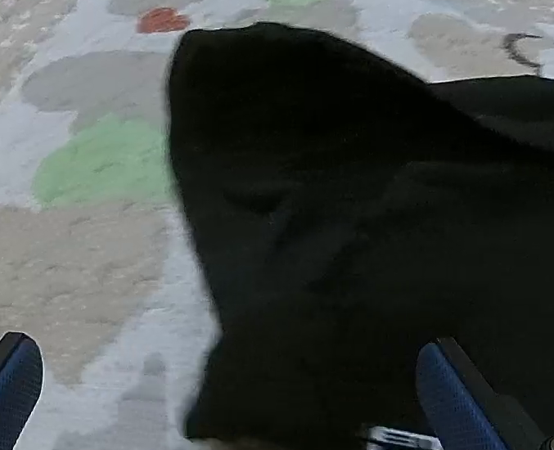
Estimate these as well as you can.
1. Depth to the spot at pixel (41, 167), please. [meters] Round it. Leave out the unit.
0.27
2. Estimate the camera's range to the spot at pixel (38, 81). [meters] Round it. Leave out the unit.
0.33
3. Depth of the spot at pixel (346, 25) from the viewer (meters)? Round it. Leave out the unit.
0.43
